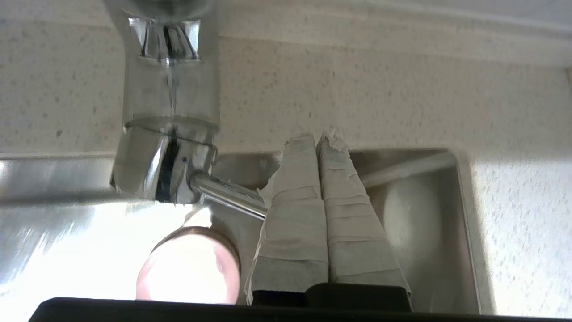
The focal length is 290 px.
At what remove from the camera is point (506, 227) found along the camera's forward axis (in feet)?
0.86

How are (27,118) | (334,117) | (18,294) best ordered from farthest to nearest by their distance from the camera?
(18,294), (334,117), (27,118)

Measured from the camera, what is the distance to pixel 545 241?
27.0cm

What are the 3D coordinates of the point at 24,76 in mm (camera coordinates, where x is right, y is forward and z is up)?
(-150, 164, 49)

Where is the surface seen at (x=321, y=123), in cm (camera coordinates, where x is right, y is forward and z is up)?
(2.8, 22.1, 3.0)

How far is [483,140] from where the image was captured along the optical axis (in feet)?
0.87

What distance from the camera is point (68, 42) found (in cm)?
17.1

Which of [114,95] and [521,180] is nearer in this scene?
[114,95]

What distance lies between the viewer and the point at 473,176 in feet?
0.84

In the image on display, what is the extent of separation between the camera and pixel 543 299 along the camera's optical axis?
26.0 centimetres

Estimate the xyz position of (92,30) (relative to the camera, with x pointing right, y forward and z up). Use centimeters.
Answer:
(-12.1, 17.8, 8.2)

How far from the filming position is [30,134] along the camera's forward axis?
16.3cm

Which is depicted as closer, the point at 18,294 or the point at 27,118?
the point at 27,118

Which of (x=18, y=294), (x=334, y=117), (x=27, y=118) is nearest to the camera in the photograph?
(x=27, y=118)

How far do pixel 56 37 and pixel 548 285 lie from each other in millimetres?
435

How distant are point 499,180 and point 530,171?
41 mm

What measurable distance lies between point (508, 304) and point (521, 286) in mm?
22

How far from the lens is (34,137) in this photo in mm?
163

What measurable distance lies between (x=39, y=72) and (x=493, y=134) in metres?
0.36

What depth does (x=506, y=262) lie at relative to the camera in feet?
0.84

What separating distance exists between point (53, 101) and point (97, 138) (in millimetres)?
31

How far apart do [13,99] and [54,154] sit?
37 mm
